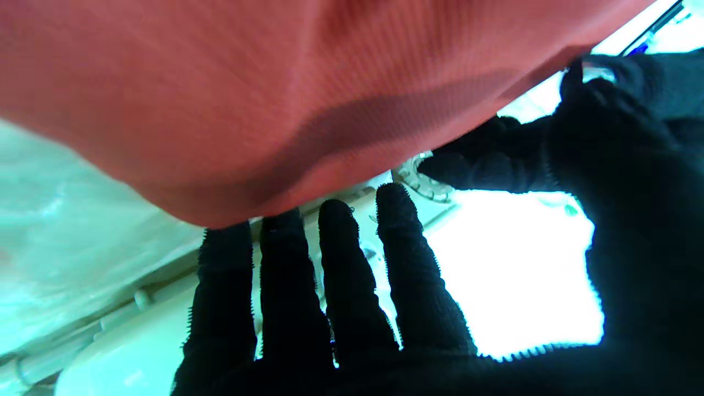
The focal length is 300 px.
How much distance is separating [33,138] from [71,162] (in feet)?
0.040

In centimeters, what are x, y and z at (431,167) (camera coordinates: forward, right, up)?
(19.9, 5.1, 2.0)

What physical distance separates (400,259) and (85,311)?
0.160 m

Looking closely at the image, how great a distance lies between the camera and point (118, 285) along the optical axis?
0.148m

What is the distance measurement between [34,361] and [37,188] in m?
0.123

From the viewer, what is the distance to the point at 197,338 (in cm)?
8.4

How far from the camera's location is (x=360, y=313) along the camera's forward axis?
0.305ft

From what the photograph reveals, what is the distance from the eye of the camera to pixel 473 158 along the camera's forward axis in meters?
0.189

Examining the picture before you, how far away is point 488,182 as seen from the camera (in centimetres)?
19.0

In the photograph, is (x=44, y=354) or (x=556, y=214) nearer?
(x=44, y=354)

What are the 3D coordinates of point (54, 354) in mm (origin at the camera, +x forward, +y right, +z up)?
(147, -150, -78)

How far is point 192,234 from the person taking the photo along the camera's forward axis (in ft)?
0.500

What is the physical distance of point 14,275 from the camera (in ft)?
0.330

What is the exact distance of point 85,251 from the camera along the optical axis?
0.113 meters

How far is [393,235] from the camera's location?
110 mm

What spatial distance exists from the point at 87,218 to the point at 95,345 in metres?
0.070

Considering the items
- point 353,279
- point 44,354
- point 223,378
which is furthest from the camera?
point 44,354

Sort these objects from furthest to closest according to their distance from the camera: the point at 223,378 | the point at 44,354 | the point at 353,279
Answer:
the point at 44,354
the point at 353,279
the point at 223,378

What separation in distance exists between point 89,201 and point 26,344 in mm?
110

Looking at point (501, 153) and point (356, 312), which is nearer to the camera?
point (356, 312)

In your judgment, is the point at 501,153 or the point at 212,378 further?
the point at 501,153

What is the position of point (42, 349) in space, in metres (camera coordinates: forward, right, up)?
(0.146, -0.155, -0.075)

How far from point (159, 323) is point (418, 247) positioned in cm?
12.5
